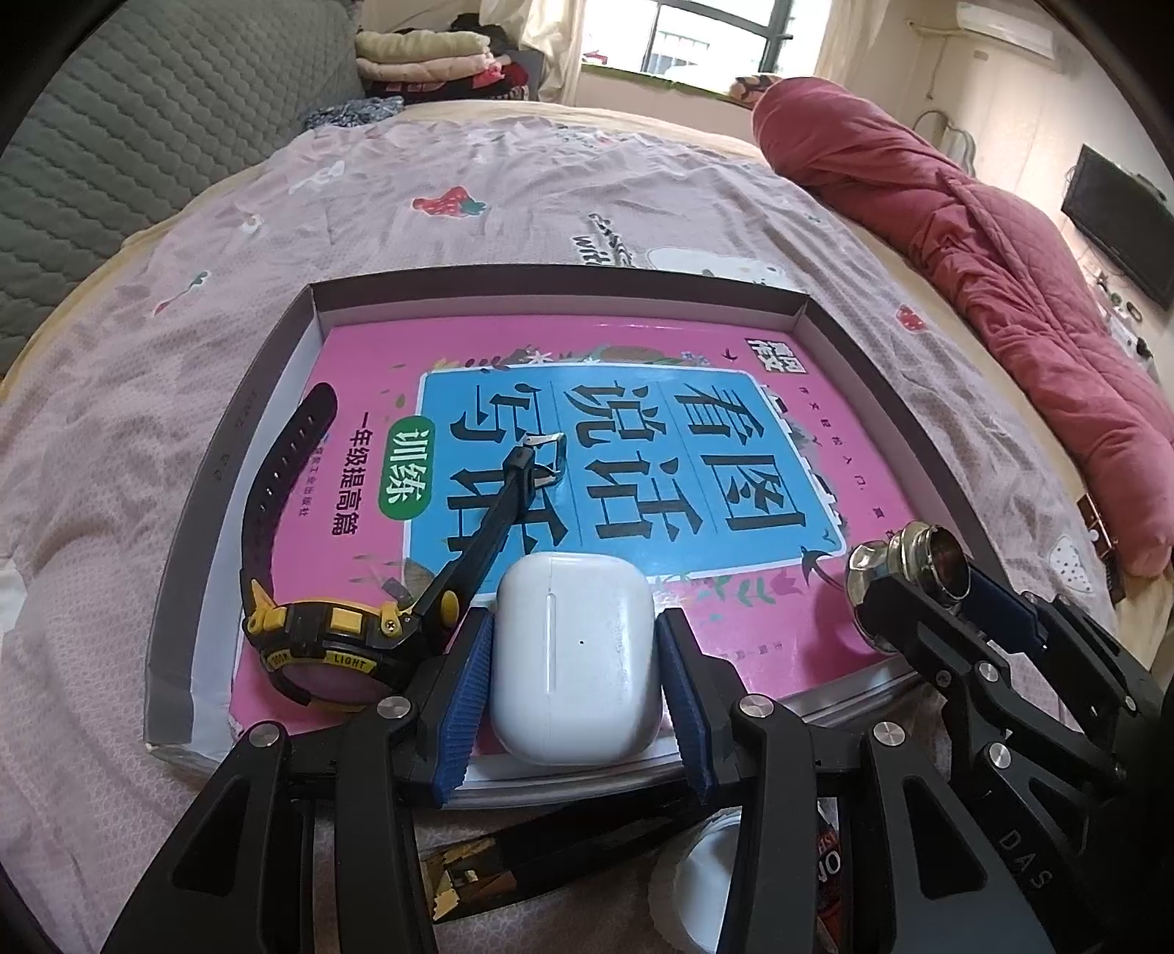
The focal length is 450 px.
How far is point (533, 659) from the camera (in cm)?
10.0
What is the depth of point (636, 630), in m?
0.106
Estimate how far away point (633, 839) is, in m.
0.095
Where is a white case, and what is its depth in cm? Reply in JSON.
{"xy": [577, 677], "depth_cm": 9.8}
